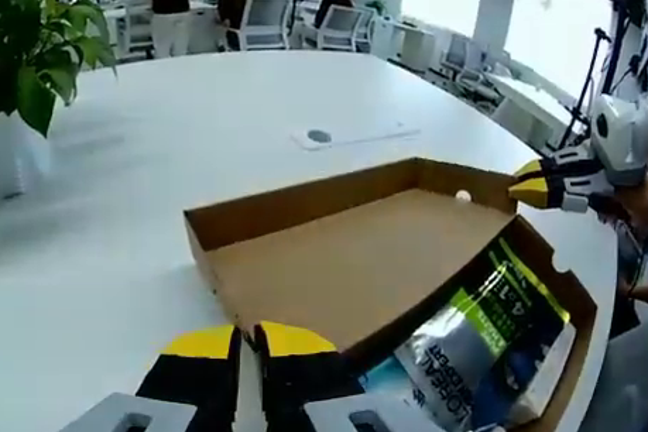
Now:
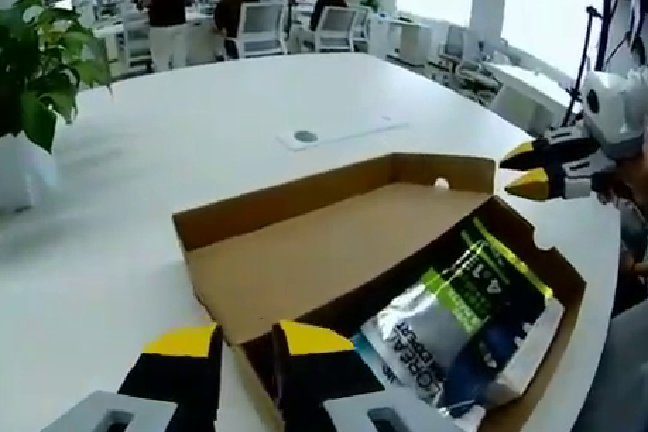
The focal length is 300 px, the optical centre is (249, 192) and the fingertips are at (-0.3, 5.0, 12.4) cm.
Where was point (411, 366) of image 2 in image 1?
[442, 390]
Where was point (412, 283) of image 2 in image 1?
[444, 304]
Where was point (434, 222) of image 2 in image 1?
[464, 240]
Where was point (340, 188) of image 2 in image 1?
[361, 192]
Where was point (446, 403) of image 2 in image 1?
[473, 426]
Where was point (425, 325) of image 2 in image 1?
[456, 348]
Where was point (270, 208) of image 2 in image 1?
[289, 209]
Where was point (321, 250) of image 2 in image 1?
[343, 258]
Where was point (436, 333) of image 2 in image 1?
[466, 356]
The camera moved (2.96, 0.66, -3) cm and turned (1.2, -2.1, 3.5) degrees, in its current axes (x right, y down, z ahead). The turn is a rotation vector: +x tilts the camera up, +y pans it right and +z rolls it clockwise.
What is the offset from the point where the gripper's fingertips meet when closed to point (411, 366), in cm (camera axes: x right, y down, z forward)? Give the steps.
Same point in image 1: (442, 390)
Lens distortion: too large to triangulate
Depth ≈ 16.0 cm
Right of the camera ≈ 11.3 cm
Down from the camera ≈ 12.2 cm
Offset = (right, down, depth) − fingertips = (11.3, 12.2, 16.0) − (-0.3, 5.0, 12.4) = (11.6, 7.2, 3.6) cm
Between the fingers? no
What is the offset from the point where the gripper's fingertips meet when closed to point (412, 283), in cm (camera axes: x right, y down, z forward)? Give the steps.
Same point in image 1: (444, 304)
Lens distortion: too large to triangulate
Depth ≈ 20.2 cm
Right of the camera ≈ 12.8 cm
Down from the camera ≈ 7.1 cm
Offset = (right, down, depth) − fingertips = (12.8, 7.1, 20.2) − (-0.3, 5.0, 12.4) = (13.1, 2.1, 7.8) cm
Between the fingers? no
